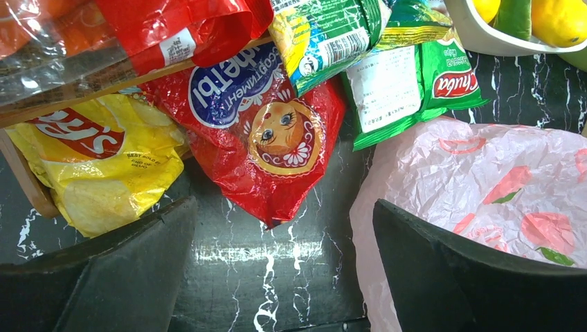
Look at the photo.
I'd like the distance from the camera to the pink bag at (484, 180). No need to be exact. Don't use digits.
thirty centimetres

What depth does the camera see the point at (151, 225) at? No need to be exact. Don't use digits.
ten centimetres

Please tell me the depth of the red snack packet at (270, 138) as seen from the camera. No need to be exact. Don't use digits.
twenty-six centimetres

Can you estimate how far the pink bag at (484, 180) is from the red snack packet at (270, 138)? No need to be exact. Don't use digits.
twenty-two centimetres

